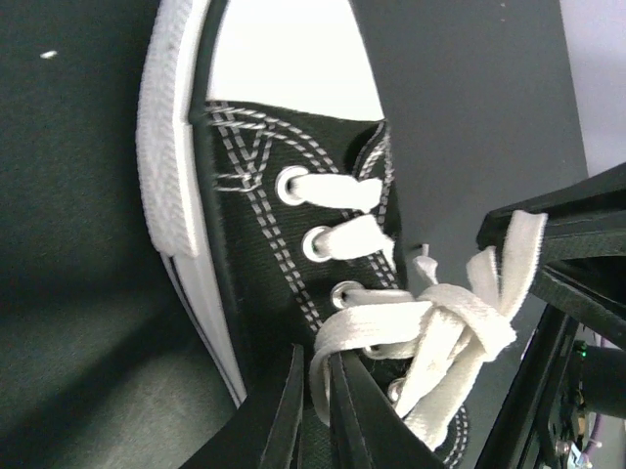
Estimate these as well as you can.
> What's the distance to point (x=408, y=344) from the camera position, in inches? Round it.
approx. 4 in
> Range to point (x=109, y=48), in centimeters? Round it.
approx. 10 cm
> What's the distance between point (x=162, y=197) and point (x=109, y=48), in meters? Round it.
approx. 0.05 m
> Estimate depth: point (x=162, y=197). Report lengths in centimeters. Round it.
approx. 9 cm
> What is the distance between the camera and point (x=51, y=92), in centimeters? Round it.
approx. 9 cm
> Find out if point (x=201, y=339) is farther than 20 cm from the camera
no
